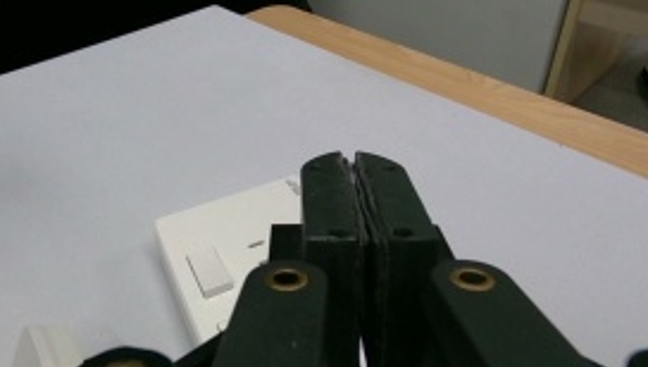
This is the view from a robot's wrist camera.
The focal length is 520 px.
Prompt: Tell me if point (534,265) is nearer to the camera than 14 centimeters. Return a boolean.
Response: False

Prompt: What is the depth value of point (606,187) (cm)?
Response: 33.1 centimeters.

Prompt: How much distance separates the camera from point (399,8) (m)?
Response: 1.601 meters.

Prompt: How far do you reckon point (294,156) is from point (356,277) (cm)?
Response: 28.0 centimeters.

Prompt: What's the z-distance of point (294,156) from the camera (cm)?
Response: 35.4 centimeters.

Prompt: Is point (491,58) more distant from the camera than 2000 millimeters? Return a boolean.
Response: False

